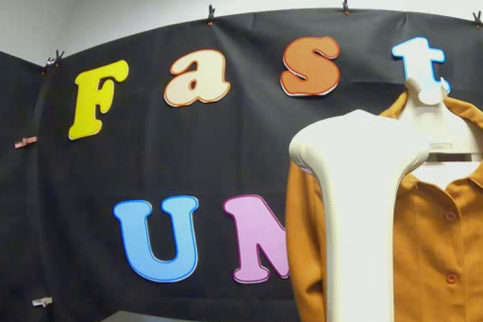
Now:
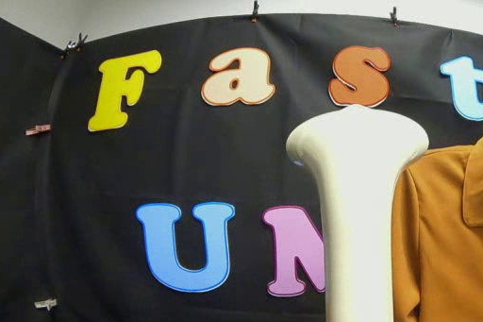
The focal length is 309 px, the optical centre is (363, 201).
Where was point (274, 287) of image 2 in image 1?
[239, 274]
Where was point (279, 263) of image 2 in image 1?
[242, 251]
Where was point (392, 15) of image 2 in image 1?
[344, 4]
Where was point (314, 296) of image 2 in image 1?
[278, 282]
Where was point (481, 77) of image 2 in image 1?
[438, 57]
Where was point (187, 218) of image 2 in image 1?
[157, 212]
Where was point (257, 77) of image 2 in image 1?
[213, 77]
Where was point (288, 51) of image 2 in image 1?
[241, 49]
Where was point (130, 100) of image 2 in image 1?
[103, 108]
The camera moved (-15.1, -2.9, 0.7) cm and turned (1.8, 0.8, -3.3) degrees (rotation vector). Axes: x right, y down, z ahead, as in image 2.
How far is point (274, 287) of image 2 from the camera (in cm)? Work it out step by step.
Match in image 1: (239, 274)
Lens distortion: too large to triangulate
Depth ≈ 89.8 cm
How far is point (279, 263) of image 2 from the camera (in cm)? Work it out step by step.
Match in image 1: (242, 251)
Lens distortion: too large to triangulate
Depth ≈ 90.5 cm
